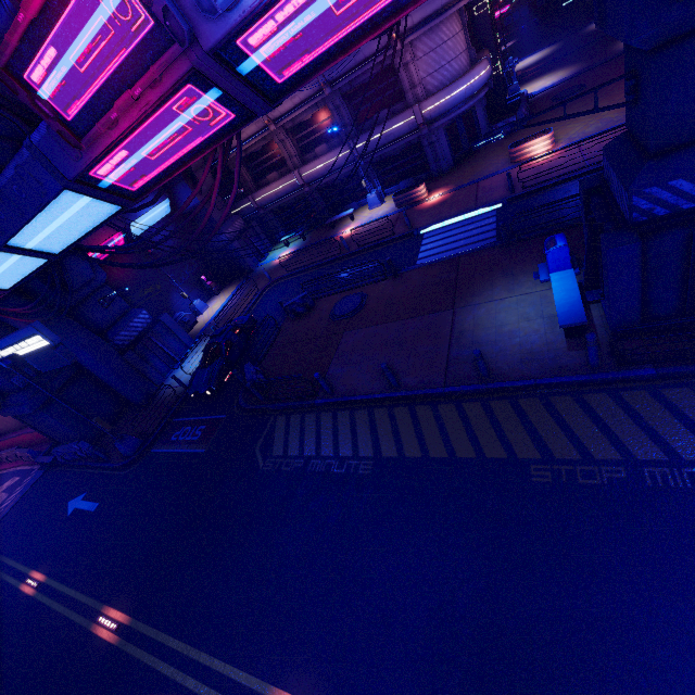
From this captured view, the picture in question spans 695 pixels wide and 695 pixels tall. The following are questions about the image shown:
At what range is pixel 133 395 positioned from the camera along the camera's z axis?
20281mm

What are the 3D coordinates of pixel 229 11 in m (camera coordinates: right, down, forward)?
(-1.69, -4.82, 4.98)

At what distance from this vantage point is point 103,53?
554 cm

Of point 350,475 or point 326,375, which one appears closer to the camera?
point 350,475

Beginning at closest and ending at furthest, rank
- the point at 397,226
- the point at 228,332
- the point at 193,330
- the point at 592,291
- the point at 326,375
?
the point at 592,291, the point at 326,375, the point at 228,332, the point at 397,226, the point at 193,330

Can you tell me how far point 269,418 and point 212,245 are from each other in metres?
21.3

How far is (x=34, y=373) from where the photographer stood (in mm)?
18734

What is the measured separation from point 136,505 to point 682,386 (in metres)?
18.3

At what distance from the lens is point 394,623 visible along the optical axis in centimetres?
716

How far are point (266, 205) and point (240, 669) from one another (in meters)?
29.9

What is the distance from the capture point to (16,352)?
41.6 feet

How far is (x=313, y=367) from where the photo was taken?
1495 centimetres

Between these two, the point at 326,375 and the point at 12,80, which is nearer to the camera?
the point at 12,80

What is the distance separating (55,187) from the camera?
27.2ft

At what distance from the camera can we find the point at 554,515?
7180 millimetres

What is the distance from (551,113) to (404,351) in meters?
21.8

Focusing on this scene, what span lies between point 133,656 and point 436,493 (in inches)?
370

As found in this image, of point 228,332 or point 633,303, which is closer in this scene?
point 633,303

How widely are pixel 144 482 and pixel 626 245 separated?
1860 centimetres

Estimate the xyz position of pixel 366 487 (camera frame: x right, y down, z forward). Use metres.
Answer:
(0.53, 3.92, 9.76)

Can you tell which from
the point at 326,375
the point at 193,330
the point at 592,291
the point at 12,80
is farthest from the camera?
the point at 193,330

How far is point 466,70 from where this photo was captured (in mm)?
21906

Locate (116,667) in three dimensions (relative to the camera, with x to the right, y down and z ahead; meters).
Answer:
(-6.29, 8.71, 9.47)
